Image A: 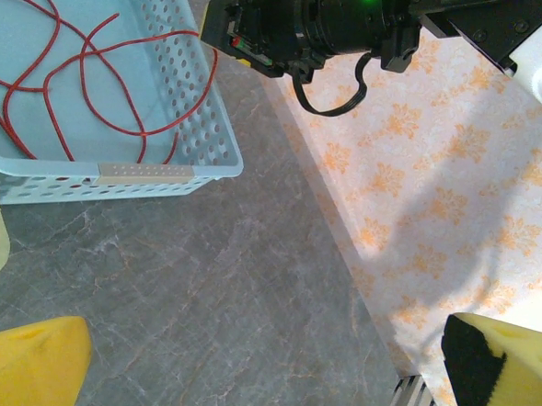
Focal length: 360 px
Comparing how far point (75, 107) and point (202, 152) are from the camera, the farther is point (202, 152).
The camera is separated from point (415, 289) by 58.8 cm.
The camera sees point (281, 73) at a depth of 32.1 cm.
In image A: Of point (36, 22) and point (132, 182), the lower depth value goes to point (132, 182).
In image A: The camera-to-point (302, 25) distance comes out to 25.1 cm.
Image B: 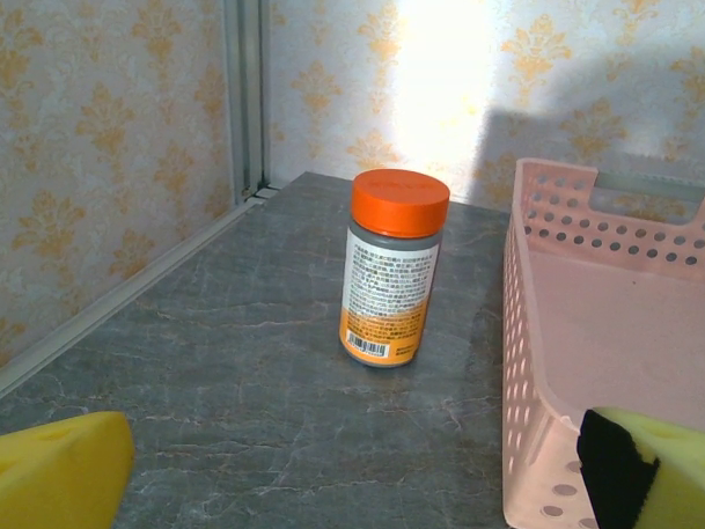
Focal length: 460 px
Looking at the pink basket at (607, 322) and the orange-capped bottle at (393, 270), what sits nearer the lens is the orange-capped bottle.
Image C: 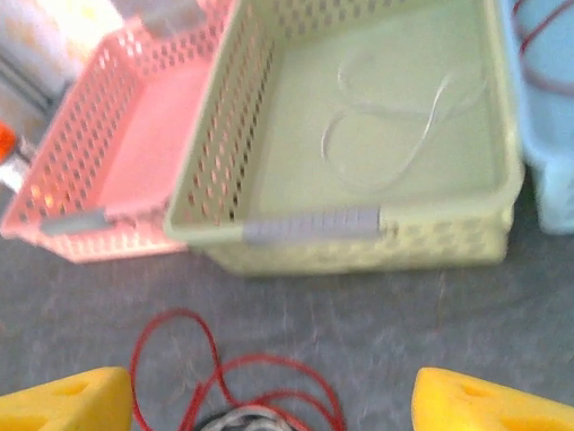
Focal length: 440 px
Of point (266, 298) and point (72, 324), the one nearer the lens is point (266, 298).
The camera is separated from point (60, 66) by 72.0 cm.
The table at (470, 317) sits 25.8 cm from the camera.
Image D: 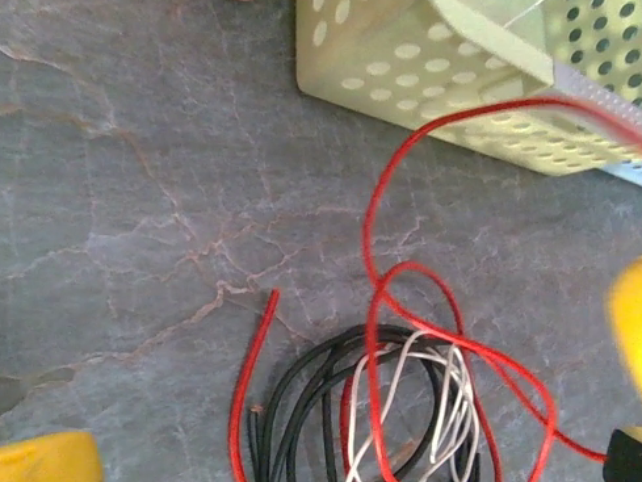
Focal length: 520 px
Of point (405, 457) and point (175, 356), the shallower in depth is point (175, 356).
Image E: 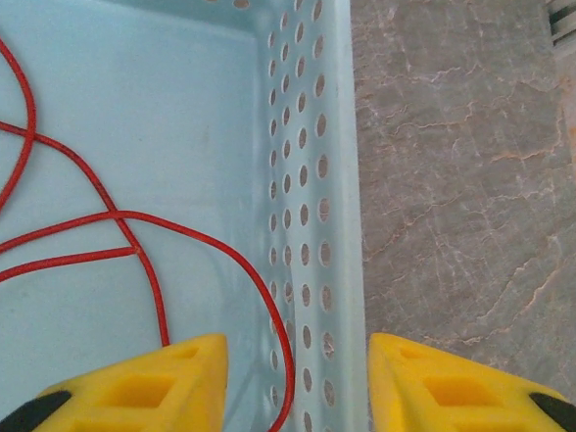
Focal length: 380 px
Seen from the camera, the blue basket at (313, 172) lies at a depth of 13.8 cm.
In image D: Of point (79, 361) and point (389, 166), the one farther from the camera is point (389, 166).
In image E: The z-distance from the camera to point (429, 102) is 24.4 cm.
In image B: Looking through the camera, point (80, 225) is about 34.9 cm away.
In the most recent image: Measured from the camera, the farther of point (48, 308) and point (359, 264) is point (48, 308).
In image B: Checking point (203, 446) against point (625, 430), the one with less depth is point (625, 430).
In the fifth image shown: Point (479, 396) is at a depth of 6.8 cm.
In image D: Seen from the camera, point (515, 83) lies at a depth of 18.7 cm.
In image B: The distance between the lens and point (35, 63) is 28.8 cm.
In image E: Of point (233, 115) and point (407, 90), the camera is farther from point (407, 90).
